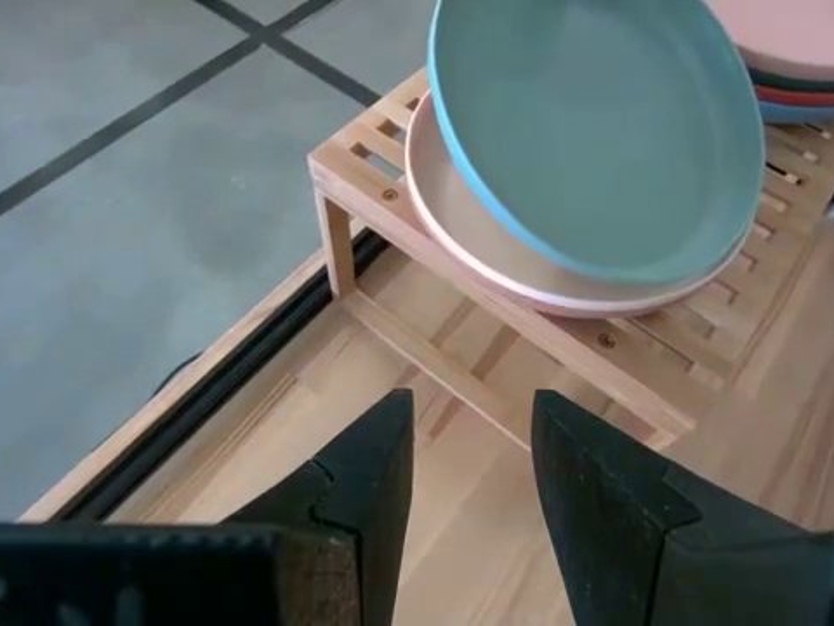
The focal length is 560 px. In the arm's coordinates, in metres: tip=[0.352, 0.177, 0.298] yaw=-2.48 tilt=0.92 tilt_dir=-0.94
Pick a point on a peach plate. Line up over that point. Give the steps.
Peach plate: pixel (508, 268)
Where the gripper would land: (430, 599)
Offset right in the image ≈ 0.030 m
Offset up in the image ≈ 0.118 m
Image right, in the arm's axes = (cos(yaw), sin(yaw)) = (cos(-2.48), sin(-2.48)) = (-0.789, -0.614)
Image up, in the arm's axes = (-sin(yaw), cos(yaw)) = (0.614, -0.789)
Move = offset right × image right + offset up × image up = 0.030 × (-0.789, -0.614) + 0.118 × (0.614, -0.789) = (0.049, -0.112) m
Goal = tip + move = (0.352, 0.177) + (0.049, -0.112) = (0.401, 0.065) m
Length of the move = √(0.049² + (-0.112)²) = 0.122 m
Lined up before the move (within 0.02 m)? 0.122 ≥ 0.02, so no
